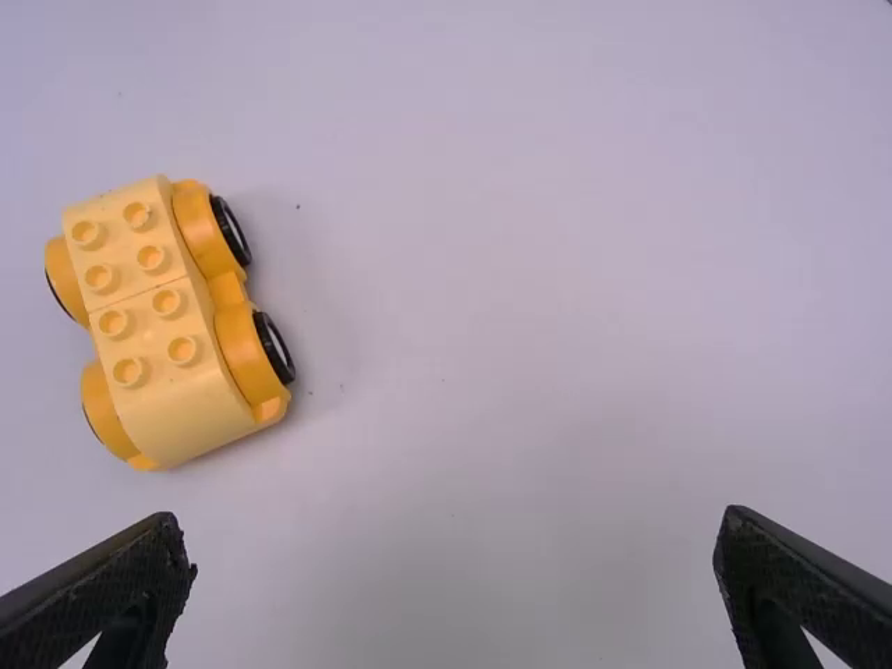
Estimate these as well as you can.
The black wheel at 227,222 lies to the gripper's left.
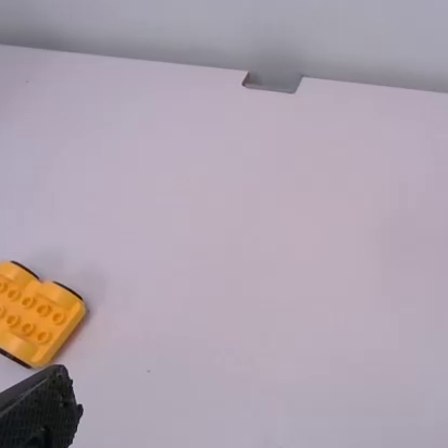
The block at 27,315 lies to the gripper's left.
